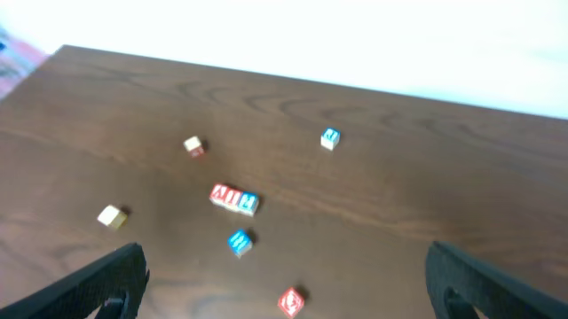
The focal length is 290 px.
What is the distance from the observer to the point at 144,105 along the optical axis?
2.504ft

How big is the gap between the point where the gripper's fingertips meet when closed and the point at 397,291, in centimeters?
45.9

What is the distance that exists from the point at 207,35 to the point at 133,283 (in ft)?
2.541

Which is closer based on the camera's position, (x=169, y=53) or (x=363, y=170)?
(x=363, y=170)

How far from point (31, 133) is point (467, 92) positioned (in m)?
1.086

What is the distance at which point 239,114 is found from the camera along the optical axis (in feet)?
2.341

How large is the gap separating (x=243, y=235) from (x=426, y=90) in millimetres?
536

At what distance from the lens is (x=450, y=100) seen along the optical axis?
680mm

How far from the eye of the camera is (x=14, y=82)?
107.9cm

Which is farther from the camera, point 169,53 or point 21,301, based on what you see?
point 169,53

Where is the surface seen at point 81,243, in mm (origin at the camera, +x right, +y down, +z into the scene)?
(-399, 170, 568)

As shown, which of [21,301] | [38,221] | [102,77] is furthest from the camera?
[102,77]

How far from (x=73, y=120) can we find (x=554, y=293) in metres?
1.074

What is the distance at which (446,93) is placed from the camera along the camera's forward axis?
0.670 m

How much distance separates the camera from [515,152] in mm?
585

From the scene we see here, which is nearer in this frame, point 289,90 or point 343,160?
point 343,160

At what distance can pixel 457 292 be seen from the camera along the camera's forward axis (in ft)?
0.248

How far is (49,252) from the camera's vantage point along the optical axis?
22.21 inches

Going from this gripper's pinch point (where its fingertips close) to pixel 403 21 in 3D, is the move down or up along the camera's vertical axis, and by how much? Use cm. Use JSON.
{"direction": "up", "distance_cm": 31.1}

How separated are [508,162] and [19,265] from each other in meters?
0.987

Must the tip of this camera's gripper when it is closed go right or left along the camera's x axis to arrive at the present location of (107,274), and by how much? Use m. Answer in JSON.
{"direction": "left", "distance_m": 0.047}

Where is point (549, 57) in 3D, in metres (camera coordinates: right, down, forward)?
(0.510, -0.193, 0.543)

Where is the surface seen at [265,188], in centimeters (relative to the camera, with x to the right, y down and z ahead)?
(-3.2, 6.2, 59.5)

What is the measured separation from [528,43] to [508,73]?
68 mm

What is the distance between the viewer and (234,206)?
556 millimetres

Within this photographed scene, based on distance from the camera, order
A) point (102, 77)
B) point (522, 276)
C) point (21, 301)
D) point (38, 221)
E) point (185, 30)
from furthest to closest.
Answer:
point (102, 77) > point (185, 30) > point (38, 221) > point (522, 276) > point (21, 301)

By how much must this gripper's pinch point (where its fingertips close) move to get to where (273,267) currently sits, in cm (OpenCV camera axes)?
(-1.3, 15.8, 41.5)
